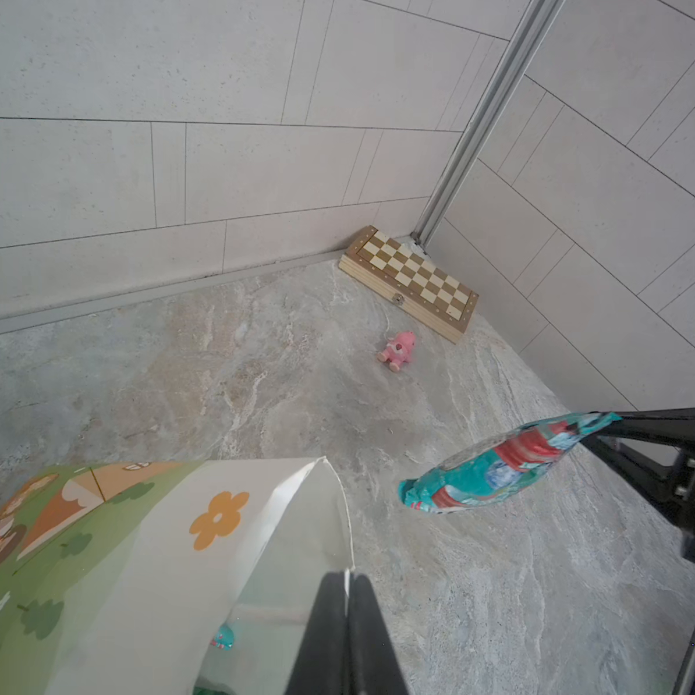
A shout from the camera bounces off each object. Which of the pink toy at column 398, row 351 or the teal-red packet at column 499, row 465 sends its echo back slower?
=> The pink toy.
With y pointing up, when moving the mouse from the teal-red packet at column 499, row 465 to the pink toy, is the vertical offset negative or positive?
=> Positive.
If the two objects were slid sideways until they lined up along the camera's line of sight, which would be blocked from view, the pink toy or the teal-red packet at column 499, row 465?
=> The pink toy.
